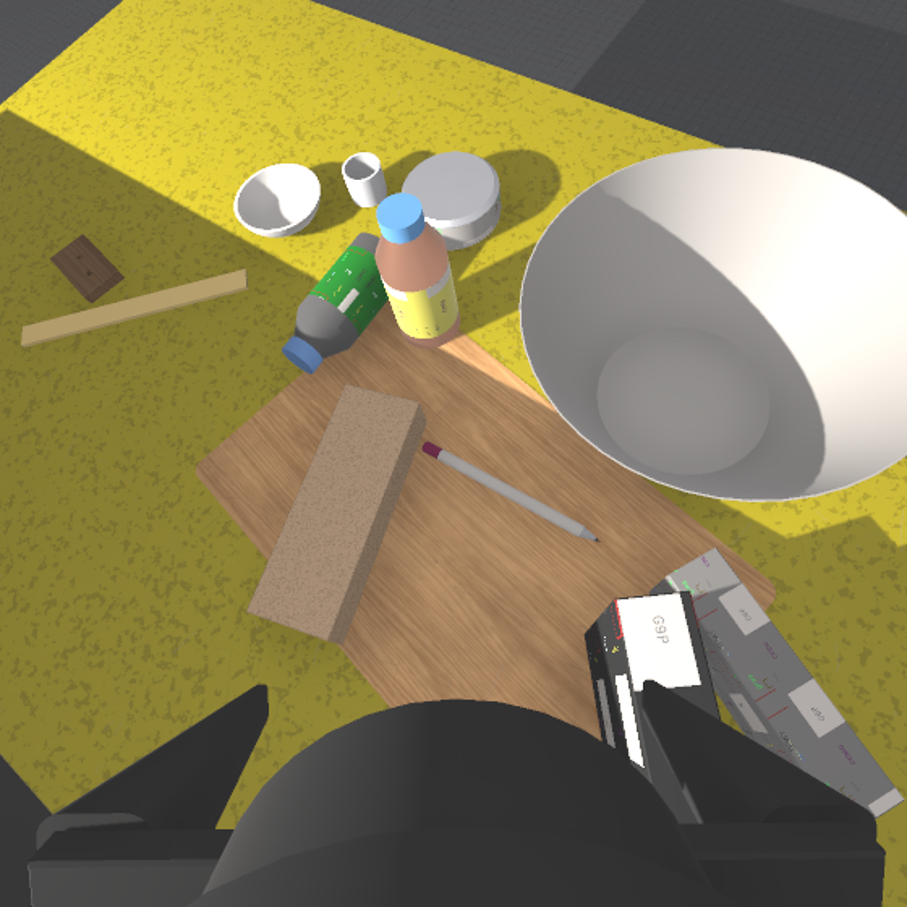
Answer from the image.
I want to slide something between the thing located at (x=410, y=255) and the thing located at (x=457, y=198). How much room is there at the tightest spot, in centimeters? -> 4.7 cm
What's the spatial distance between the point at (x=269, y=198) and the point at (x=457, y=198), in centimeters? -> 19.3 cm
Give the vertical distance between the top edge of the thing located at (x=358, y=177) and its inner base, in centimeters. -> 2.8 cm
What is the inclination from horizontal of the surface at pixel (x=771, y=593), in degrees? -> 3°
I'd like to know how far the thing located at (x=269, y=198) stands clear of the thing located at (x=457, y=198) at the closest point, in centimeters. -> 7.7 cm
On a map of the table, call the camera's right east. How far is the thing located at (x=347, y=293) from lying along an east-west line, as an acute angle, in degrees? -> 56°
